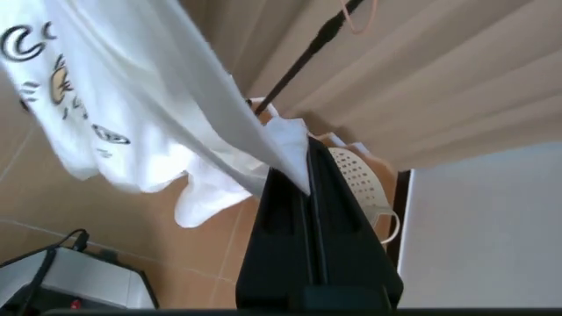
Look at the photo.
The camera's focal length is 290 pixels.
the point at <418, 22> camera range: 770 millimeters
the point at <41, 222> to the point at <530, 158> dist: 1861 millimeters
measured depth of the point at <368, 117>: 1264 millimeters
